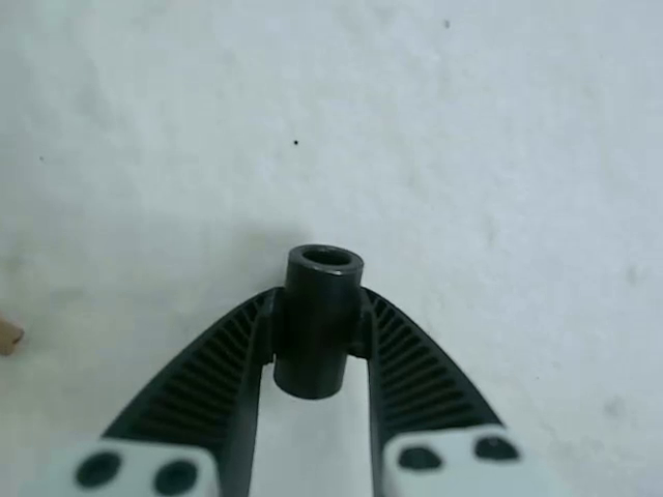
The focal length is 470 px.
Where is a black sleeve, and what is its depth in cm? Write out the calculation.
Position in the image: (316, 343)
Edge pixels: (306, 399), (333, 246)
Span in the image = √((333 - 306)² + (399 - 246)²) = 155 px
Physical span ≈ 4.4 cm
Depth = focal length × physical span / span in the image = 470 × 4.4 / 155 = 13.3 cm
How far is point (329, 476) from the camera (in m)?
0.169
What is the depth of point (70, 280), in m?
0.154
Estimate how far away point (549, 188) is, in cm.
17.2
